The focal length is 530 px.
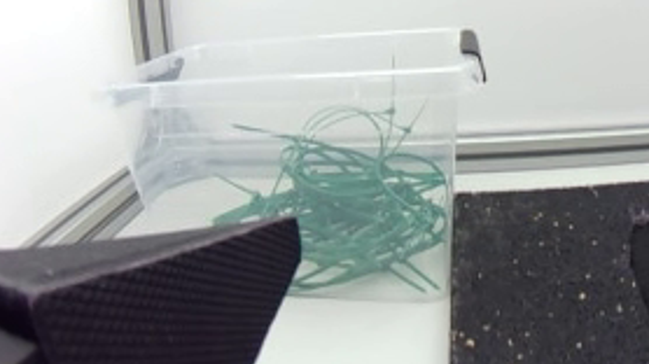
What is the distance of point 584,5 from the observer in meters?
0.53

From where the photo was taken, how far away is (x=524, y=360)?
28.9 centimetres

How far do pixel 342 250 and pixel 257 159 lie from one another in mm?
88

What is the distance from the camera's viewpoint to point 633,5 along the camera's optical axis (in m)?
0.51

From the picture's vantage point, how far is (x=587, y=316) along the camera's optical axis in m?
0.31

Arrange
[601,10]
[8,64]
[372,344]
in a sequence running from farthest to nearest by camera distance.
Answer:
[601,10] → [8,64] → [372,344]

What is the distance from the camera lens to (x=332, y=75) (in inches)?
12.01

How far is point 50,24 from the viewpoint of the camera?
48.1cm

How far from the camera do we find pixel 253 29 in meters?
0.63

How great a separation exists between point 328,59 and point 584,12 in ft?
1.00

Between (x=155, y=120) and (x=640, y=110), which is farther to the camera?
(x=640, y=110)

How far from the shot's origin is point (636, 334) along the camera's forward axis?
0.917 ft

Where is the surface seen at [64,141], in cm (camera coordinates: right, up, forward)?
(-28.1, 3.0, 51.8)

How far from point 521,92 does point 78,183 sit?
1.705 feet

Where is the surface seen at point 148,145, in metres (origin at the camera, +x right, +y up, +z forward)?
(-0.133, 0.022, 0.381)

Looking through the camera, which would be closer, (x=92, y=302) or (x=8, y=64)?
(x=92, y=302)

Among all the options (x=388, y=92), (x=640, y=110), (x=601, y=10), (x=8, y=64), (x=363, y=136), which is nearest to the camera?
(x=388, y=92)

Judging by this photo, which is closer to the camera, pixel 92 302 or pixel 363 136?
pixel 92 302

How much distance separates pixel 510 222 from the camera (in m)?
0.45

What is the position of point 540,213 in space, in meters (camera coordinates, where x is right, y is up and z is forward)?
(0.192, -0.032, 0.449)

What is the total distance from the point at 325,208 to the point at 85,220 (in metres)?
0.29

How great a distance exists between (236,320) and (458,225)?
39.9 centimetres

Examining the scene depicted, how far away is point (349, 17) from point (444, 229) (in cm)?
33.4
